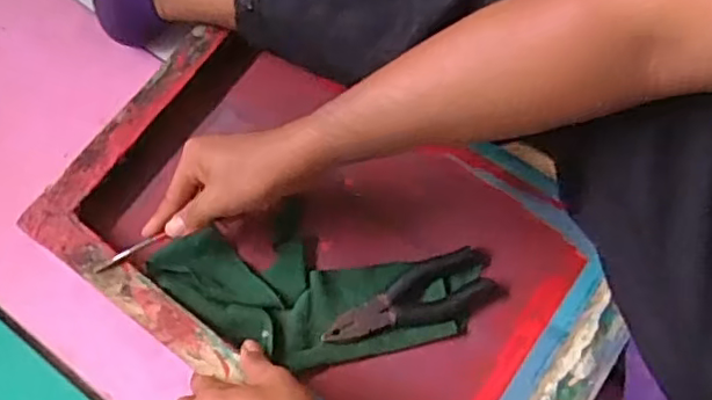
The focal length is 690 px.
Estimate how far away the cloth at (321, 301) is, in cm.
60.0
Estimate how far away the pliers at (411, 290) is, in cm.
59.4
